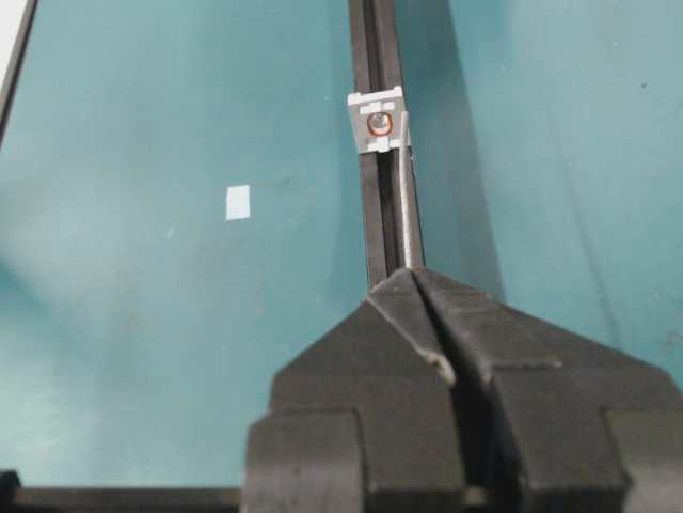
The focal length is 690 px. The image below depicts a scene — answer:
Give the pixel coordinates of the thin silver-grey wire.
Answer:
(406, 208)

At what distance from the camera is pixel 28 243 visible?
318 millimetres

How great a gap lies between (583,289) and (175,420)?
15.9 cm

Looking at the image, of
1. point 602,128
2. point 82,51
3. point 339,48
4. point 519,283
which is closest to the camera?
point 519,283

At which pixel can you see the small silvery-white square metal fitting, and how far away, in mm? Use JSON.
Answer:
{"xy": [379, 122], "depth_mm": 246}

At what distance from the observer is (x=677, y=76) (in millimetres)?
296

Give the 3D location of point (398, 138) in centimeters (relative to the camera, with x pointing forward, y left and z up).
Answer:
(25.4, -2.2, 4.7)

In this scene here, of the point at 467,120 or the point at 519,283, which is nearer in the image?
the point at 519,283

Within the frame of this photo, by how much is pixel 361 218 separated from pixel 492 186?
0.056 meters

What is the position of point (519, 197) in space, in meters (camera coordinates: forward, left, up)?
(0.281, -0.074, 0.028)

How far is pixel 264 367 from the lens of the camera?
26.4cm

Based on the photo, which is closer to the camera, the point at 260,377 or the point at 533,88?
the point at 260,377

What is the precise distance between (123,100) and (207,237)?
0.344 feet

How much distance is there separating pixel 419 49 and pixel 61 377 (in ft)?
0.719

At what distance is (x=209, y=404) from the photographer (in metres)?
0.261

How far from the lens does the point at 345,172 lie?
11.98 inches

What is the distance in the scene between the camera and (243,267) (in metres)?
0.289

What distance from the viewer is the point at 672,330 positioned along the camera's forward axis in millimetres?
241

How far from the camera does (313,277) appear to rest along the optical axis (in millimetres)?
280
